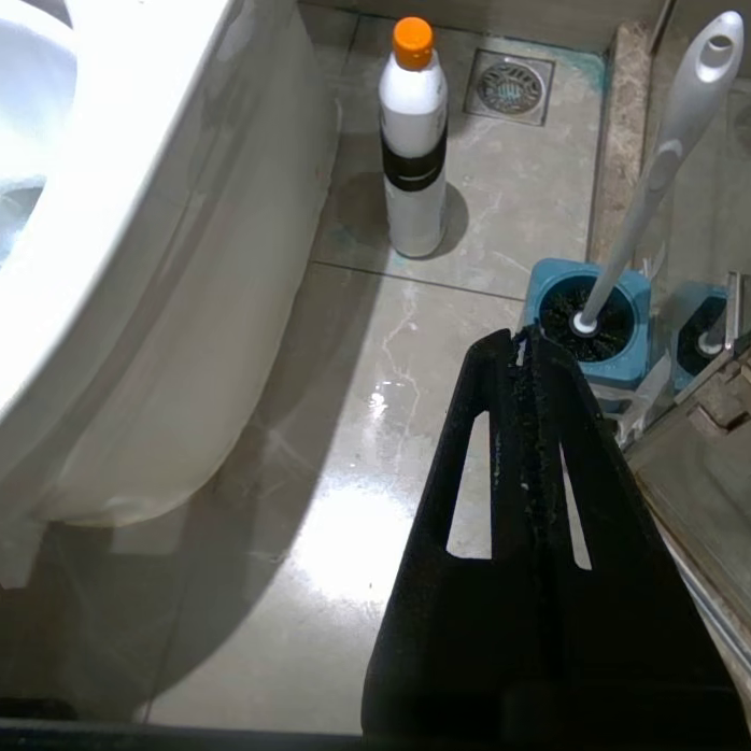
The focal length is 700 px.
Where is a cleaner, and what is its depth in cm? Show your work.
Pixel: (410, 79)
Endpoints: (381, 137), (444, 137)
Size in pixels = 444 - 381 = 63 px
True size ≈ 5.5 cm
Depth = focal length × true size / size in pixels = 700 × 5.5 / 63 = 61.1 cm
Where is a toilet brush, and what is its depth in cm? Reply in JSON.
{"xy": [587, 299], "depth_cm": 55.7}
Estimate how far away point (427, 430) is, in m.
0.71
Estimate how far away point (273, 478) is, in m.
0.69
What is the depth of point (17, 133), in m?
0.51
